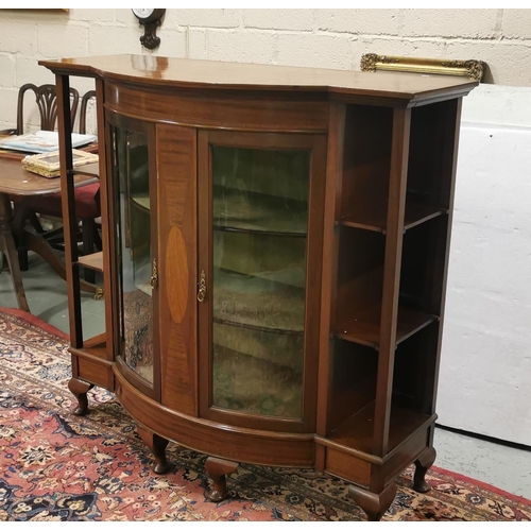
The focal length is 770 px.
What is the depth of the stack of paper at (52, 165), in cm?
320.1
